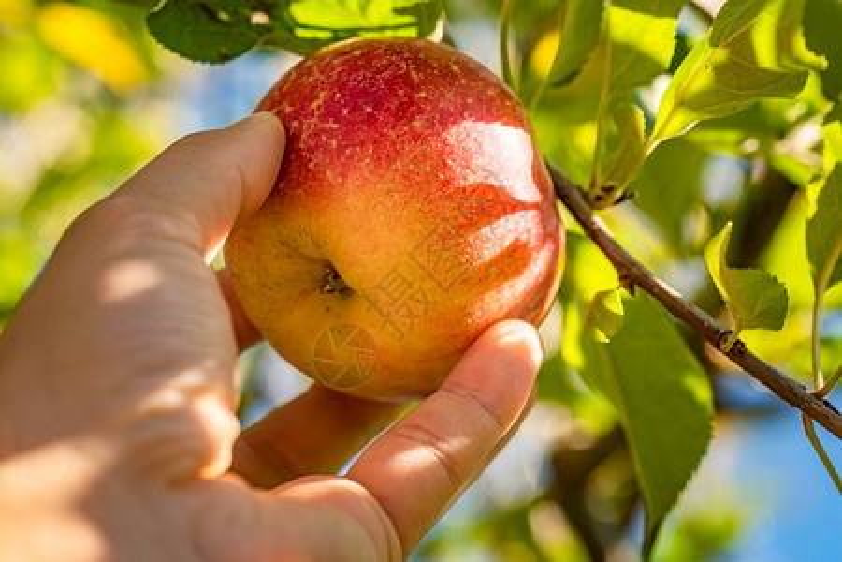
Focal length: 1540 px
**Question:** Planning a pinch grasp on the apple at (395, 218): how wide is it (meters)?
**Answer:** about 0.072 m

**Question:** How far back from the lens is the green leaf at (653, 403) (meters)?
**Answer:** about 0.350 m

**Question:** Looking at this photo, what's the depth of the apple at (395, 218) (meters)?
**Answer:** about 0.300 m

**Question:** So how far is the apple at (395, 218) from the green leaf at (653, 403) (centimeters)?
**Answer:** about 8.6 cm

